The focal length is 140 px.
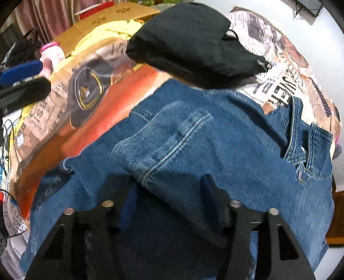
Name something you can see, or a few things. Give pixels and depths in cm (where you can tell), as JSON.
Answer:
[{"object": "printed bedspread", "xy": [90, 90], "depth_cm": 22.4}, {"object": "blue denim garment", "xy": [196, 138]}]

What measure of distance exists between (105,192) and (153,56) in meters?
0.27

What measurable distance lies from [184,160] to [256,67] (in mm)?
208

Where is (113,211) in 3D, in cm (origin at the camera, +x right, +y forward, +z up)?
(-3.2, 6.3, -3.9)

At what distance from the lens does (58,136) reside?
0.19 meters

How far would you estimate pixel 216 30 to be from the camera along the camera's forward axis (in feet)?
0.70

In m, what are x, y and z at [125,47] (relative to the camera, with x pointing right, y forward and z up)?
(-0.105, 0.248, 0.213)

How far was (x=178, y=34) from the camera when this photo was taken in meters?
0.19

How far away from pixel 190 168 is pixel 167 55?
0.22m

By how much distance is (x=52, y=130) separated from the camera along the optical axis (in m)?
0.19

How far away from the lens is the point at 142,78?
0.24 metres

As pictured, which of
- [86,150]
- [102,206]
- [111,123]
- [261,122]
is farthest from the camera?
[111,123]

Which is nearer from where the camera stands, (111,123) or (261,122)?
(261,122)

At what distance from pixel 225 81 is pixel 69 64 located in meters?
0.33

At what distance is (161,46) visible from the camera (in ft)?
0.72

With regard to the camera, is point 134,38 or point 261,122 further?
point 134,38

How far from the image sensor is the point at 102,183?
10.4cm

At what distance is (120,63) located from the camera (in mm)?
249
